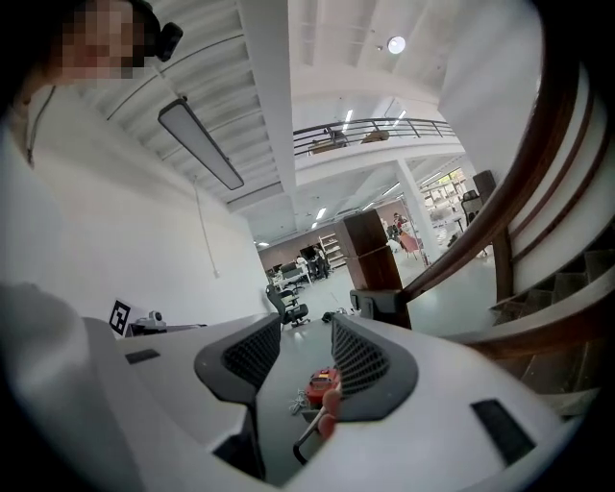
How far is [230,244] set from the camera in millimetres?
2228

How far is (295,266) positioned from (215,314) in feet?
13.133

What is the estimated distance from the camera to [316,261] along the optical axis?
5326 millimetres

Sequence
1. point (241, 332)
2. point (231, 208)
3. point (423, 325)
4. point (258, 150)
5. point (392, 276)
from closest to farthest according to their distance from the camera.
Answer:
1. point (241, 332)
2. point (392, 276)
3. point (423, 325)
4. point (258, 150)
5. point (231, 208)

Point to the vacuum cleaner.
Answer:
(326,382)

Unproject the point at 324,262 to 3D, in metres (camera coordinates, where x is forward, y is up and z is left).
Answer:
(5.326, -0.684, -0.614)

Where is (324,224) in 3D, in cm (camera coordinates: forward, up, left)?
(547.0, 77.1, -63.1)

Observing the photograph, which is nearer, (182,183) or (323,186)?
(182,183)

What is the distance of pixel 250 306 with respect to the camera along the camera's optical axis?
2083 millimetres

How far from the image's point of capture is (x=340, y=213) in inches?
210.92

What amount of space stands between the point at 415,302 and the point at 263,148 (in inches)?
117.98

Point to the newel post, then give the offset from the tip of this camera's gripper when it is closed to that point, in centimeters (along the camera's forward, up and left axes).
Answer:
(370, 251), offset (41.3, 2.7, -24.3)

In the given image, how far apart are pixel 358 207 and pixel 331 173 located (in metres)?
3.112

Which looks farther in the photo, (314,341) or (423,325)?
(314,341)

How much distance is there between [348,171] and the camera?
261.1cm

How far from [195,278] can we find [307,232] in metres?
4.442

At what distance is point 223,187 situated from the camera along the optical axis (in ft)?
6.827

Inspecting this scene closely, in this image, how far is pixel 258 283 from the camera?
110.50 inches

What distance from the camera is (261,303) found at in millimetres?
2592
